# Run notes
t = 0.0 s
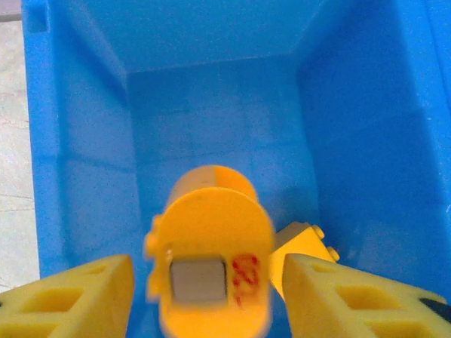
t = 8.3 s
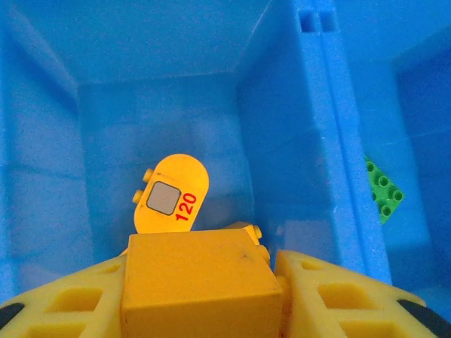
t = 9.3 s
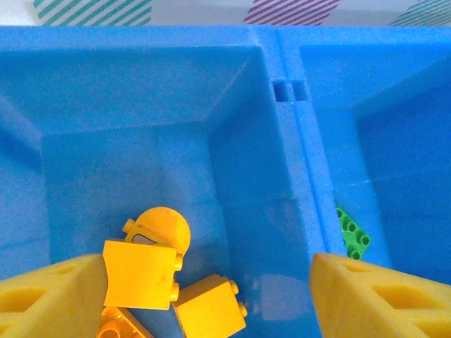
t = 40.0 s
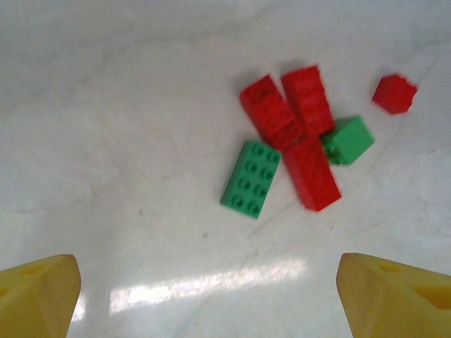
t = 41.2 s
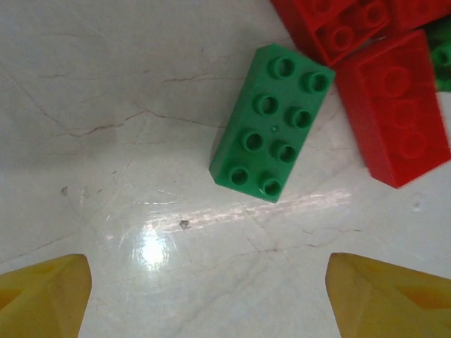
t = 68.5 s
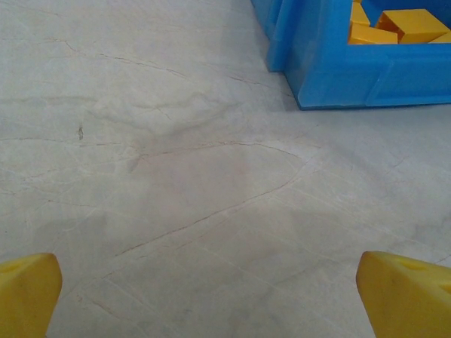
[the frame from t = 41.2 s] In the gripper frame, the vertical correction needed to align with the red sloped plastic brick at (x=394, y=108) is 0.035 m up.
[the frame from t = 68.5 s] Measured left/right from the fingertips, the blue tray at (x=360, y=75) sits 0.083 m to the right.
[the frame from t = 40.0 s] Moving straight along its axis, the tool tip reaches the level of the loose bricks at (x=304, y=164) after 0.172 m.
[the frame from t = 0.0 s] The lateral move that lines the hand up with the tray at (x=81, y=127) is 0.054 m to the left.
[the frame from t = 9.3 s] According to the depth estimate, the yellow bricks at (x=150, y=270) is 0.156 m from the camera.
